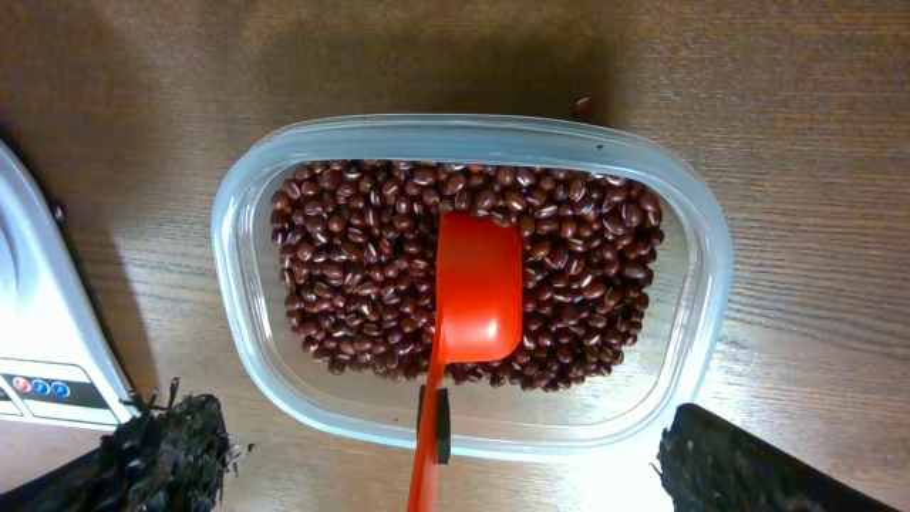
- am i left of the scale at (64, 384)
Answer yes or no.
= No.
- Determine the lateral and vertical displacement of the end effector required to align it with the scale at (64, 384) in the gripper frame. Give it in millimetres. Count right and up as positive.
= -234, -115
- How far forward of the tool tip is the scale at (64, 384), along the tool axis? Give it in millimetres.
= 145
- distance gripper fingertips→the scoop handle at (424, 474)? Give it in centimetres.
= 1.5
